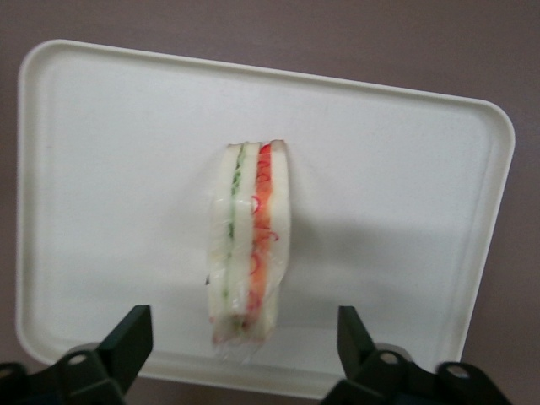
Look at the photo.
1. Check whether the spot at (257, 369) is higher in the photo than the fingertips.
No.
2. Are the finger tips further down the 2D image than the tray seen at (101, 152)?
Yes.
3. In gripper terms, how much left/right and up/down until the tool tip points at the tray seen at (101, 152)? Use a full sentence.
Lining the jaws up with the tray requires a translation of 12.5 centimetres left and 7.9 centimetres up.
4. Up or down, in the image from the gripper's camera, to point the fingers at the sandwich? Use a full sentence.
In the wrist camera image, pointing straight at the sandwich requires the gripper to move up.
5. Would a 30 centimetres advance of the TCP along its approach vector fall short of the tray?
no
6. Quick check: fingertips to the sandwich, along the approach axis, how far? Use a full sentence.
The axial distance from the jaws to the sandwich is 4.5 centimetres.
